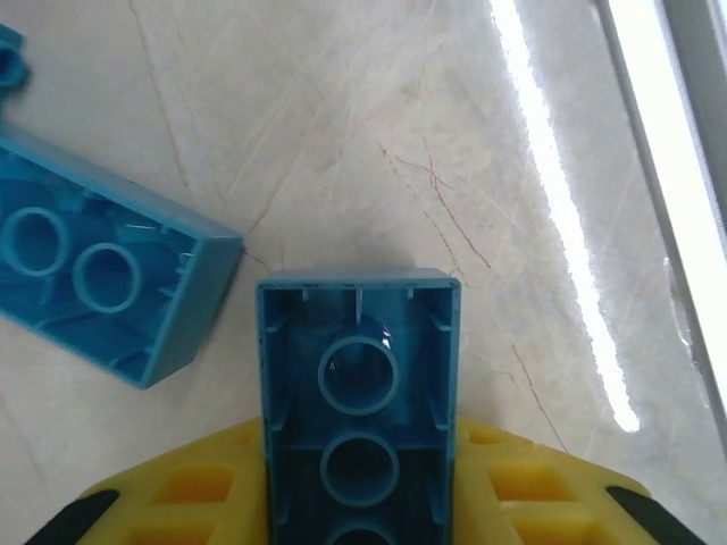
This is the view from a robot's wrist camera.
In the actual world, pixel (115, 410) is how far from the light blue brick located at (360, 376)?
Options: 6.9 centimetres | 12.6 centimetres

6.9 centimetres

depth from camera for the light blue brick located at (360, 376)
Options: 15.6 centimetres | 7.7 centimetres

7.7 centimetres

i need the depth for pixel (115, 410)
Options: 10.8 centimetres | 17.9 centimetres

10.8 centimetres

